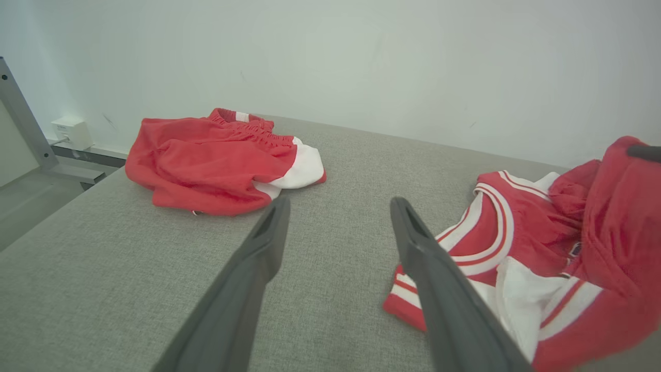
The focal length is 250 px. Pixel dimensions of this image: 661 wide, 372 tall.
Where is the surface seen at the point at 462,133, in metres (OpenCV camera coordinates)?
(0.332, -0.156, 0.617)

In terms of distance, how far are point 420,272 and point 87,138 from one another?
1.112 m

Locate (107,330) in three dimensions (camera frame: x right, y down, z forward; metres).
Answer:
(-0.154, 0.093, 0.160)

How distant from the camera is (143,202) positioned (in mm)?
254

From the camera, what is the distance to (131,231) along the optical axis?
8.78 inches

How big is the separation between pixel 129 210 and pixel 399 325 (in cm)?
27.6

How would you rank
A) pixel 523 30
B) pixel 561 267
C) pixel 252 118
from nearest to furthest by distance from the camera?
1. pixel 561 267
2. pixel 252 118
3. pixel 523 30

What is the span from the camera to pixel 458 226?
25.3cm

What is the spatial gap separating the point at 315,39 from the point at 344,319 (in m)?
0.584

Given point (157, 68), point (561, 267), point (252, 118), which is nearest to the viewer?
point (561, 267)

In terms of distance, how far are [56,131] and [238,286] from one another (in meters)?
1.114

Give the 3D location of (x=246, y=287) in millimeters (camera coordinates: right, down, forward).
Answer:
(-24, 26, 69)

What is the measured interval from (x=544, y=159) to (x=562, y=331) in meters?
0.633

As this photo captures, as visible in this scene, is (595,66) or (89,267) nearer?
(89,267)

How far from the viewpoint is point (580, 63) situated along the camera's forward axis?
19.75 inches

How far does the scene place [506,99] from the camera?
562 mm

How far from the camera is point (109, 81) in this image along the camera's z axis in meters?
0.676

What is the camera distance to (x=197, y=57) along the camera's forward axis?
61.0 centimetres

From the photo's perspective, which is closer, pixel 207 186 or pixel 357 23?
pixel 207 186

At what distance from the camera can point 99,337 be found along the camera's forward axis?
0.157m

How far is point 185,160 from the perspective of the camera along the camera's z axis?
24.6cm

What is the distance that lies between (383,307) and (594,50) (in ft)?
2.344

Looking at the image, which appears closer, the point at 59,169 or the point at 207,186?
the point at 207,186
